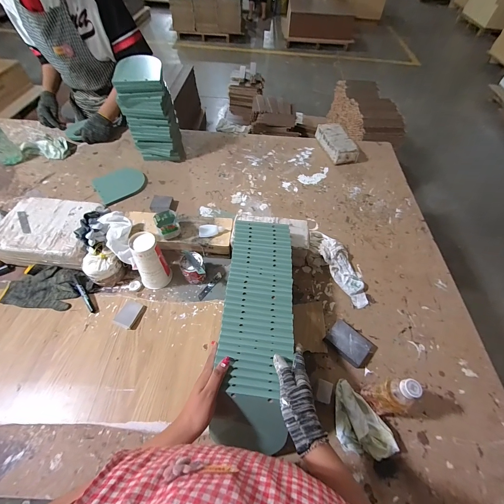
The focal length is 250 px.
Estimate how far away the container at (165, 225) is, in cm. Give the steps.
Edge pixels: (162, 211), (172, 239)
Physical size across the line of sight ≈ 8.7 cm
Size in the image = sqrt((172 - 162)^2 + (239 - 211)^2) = 30 px
Distance from the camera = focal length * physical size / size in the image = 250 * 8.7 / 30 = 72.5 cm
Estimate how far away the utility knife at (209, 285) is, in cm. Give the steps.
Edge pixels: (221, 273), (198, 299)
Physical size across the line of sight ≈ 10.1 cm
Size in the image = sqrt((221 - 198)^2 + (299 - 273)^2) = 35 px
Distance from the camera = focal length * physical size / size in the image = 250 * 10.1 / 35 = 72.1 cm
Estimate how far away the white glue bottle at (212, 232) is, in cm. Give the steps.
Edge pixels: (198, 231), (223, 230)
Physical size across the line of sight ≈ 7.5 cm
Size in the image = sqrt((223 - 198)^2 + (231 - 230)^2) = 25 px
Distance from the camera = focal length * physical size / size in the image = 250 * 7.5 / 25 = 75.0 cm
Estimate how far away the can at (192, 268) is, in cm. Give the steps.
Edge pixels: (192, 252), (192, 284)
Physical size across the line of sight ≈ 9.1 cm
Size in the image = 284 - 252 = 32 px
Distance from the camera = focal length * physical size / size in the image = 250 * 9.1 / 32 = 71.1 cm
